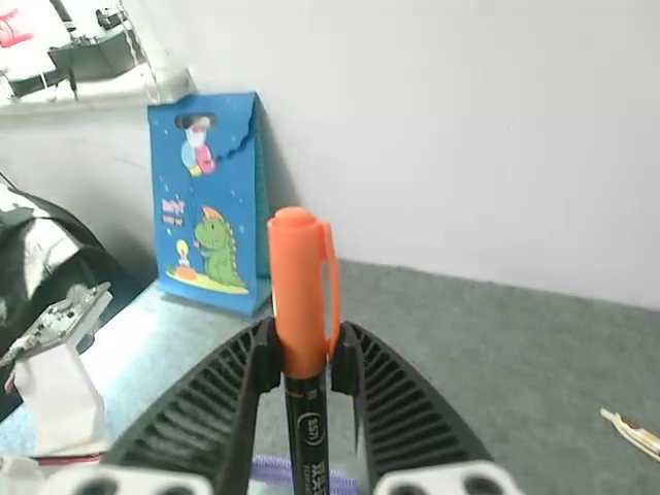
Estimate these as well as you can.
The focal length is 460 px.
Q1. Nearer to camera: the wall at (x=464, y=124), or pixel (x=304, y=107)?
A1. wall at (x=464, y=124)

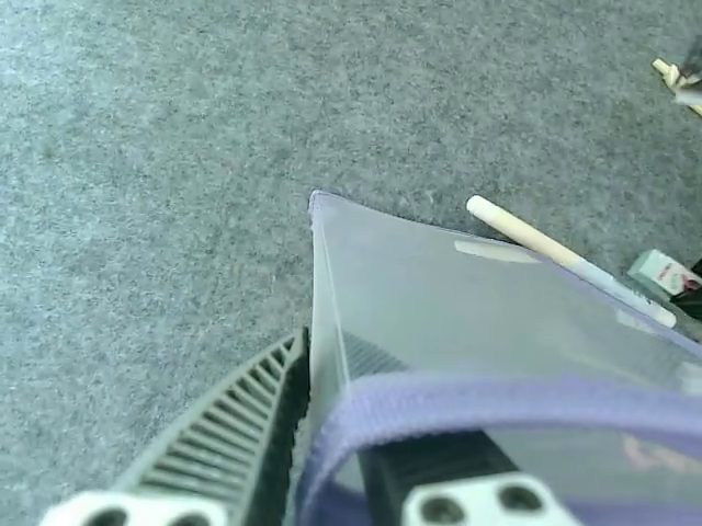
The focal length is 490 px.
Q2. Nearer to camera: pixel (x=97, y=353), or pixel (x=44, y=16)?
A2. pixel (x=97, y=353)

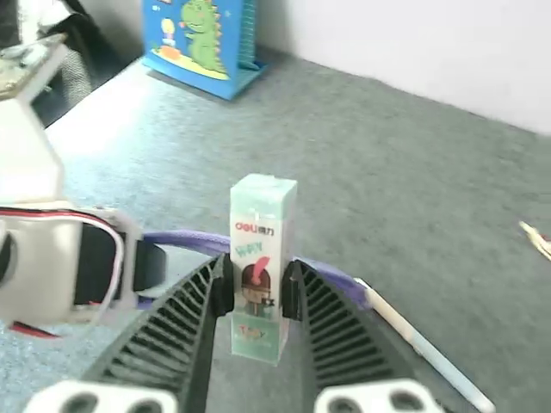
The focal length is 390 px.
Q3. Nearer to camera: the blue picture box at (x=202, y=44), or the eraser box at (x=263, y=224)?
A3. eraser box

